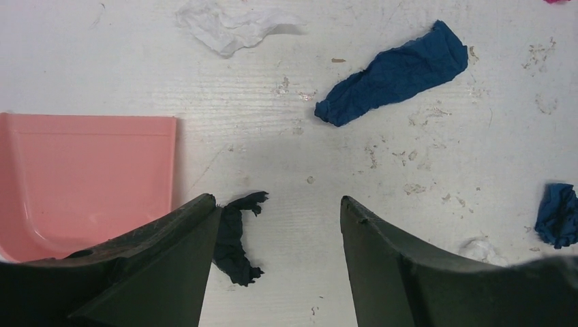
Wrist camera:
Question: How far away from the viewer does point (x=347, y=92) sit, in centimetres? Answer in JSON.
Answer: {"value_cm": 25.9}

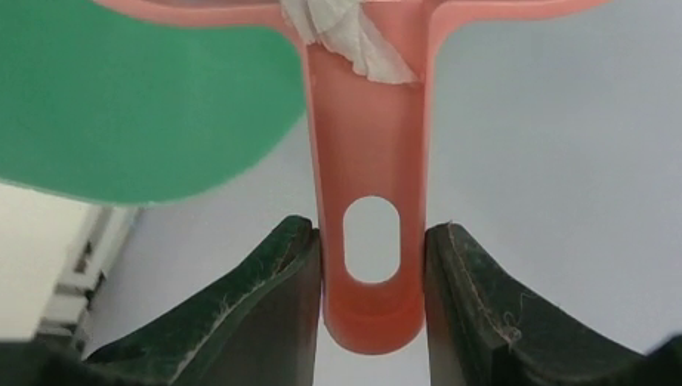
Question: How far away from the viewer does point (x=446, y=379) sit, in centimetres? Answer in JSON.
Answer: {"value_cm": 9.9}

